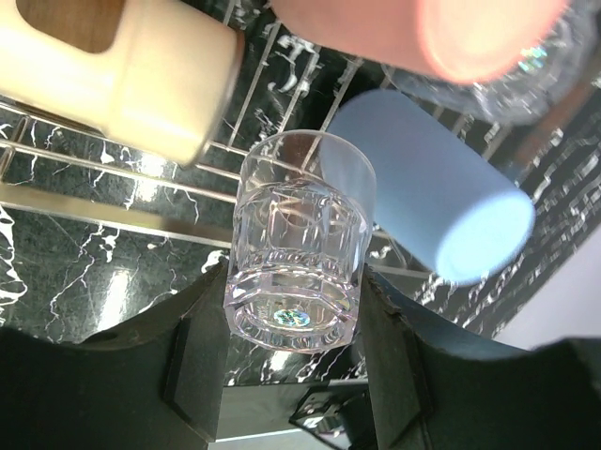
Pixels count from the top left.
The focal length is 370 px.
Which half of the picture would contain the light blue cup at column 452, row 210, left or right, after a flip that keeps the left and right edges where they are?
Right

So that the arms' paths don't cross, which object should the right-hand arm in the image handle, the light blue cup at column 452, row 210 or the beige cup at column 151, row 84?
The light blue cup

